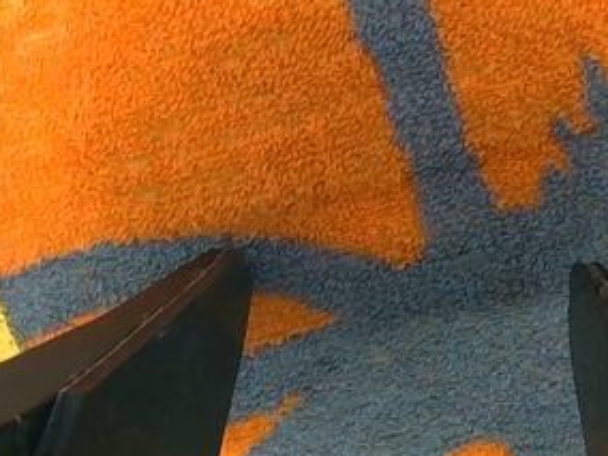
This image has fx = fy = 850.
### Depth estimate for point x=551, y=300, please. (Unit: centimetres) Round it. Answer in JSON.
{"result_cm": 16}

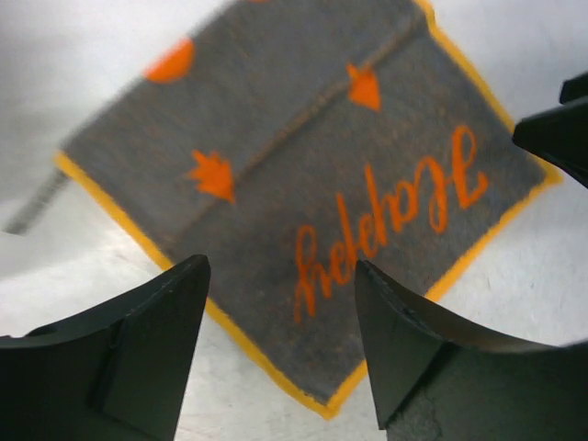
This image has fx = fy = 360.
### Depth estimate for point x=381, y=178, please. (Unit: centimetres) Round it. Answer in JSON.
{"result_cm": 25}

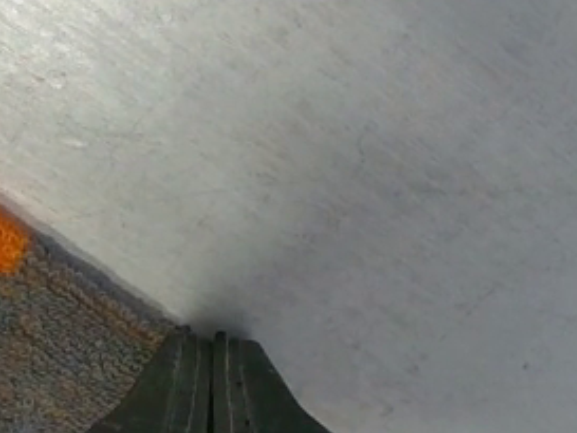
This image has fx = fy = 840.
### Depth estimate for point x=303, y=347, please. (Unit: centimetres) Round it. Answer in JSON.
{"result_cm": 15}

